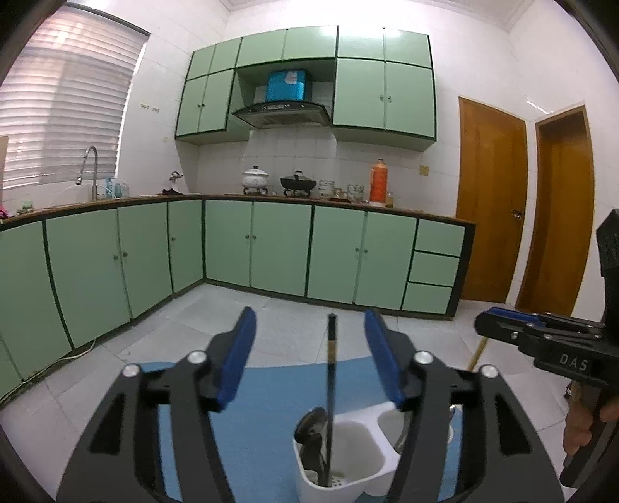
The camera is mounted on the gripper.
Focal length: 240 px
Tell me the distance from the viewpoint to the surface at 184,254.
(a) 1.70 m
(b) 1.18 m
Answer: a
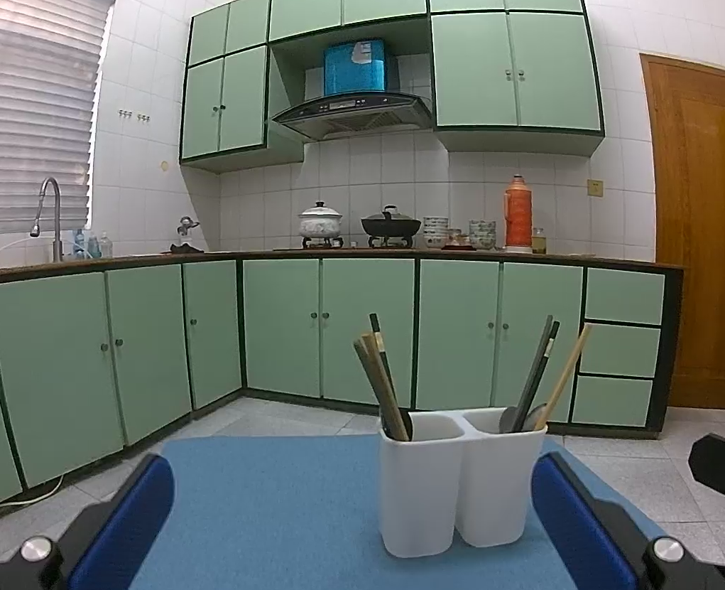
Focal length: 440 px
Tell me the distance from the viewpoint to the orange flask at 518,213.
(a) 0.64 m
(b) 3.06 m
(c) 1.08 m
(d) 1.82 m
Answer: d
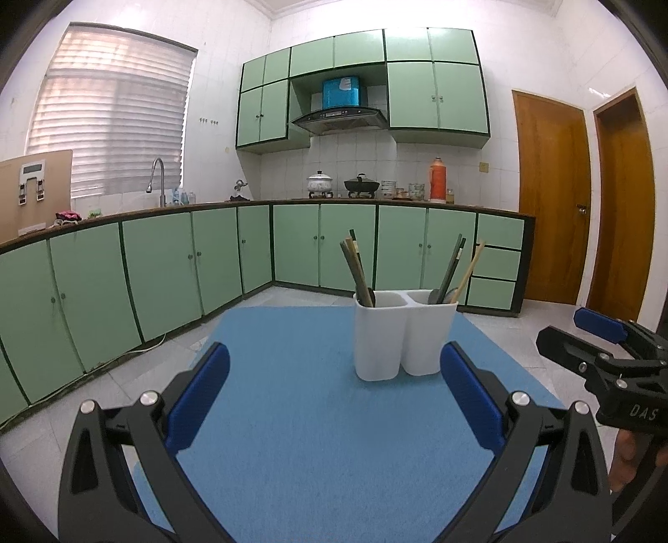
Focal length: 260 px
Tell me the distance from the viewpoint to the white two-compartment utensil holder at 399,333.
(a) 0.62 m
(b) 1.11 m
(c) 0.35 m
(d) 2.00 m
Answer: c
